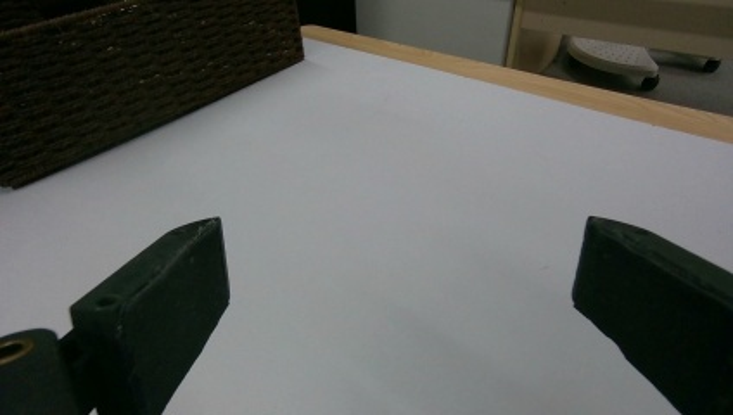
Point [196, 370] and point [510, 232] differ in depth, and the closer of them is point [196, 370].
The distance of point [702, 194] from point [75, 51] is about 54.0 cm.
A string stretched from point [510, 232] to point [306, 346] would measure 16.1 cm.
